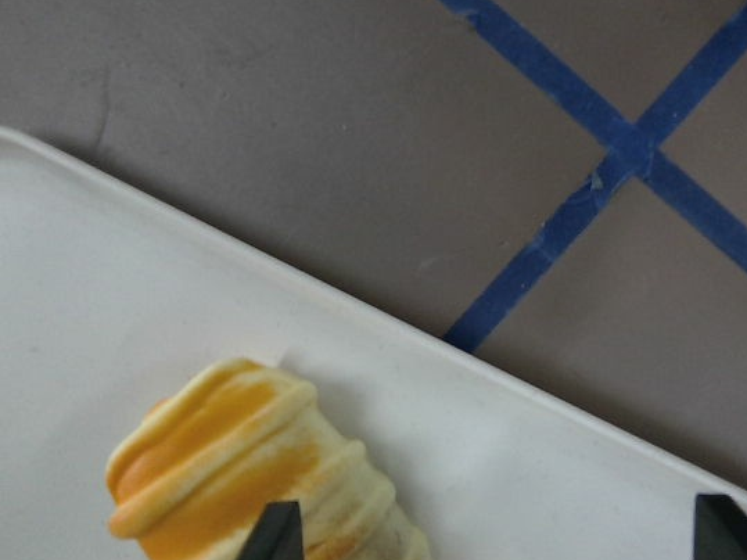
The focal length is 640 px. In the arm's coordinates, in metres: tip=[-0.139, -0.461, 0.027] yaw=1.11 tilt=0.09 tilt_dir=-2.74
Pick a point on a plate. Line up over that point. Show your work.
Plate: at (543, 508)
Going straight down, the gripper lands at: (494, 468)
Gap right in the image ≈ 0.015 m
Gap up in the image ≈ -0.012 m
Image right, in the arm's axes = (cos(yaw), sin(yaw)) = (cos(1.11), sin(1.11)) = (0.445, 0.896)
Image up, in the arm's axes = (-sin(yaw), cos(yaw)) = (-0.896, 0.445)
Move = gap right · image right + gap up · image up = 0.015 · (0.445, 0.896) + (-0.012) · (-0.896, 0.445) = (0.017, 0.008) m
Target = tip + move = (-0.139, -0.461) + (0.017, 0.008) = (-0.122, -0.453) m
Length of the move = √(0.017² + 0.008²) = 0.019 m
Already lined up (within 0.02 m)? 0.019 < 0.02, so yes
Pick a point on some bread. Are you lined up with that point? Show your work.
Bread: at (241, 440)
Going straight down, the gripper lands at: (494, 468)
Gap right in the image ≈ -0.063 m
Gap up in the image ≈ 0.020 m
Image right, in the arm's axes = (cos(yaw), sin(yaw)) = (cos(1.11), sin(1.11)) = (0.445, 0.896)
Image up, in the arm's axes = (-sin(yaw), cos(yaw)) = (-0.896, 0.445)
Move = gap right · image right + gap up · image up = -0.063 · (0.445, 0.896) + 0.020 · (-0.896, 0.445) = (-0.046, -0.048) m
Target = tip + move = (-0.139, -0.461) + (-0.046, -0.048) = (-0.185, -0.509) m
Length of the move = √((-0.046)² + (-0.048)²) = 0.066 m
Lined up (within 0.02 m)? 0.066 ≥ 0.02, so no
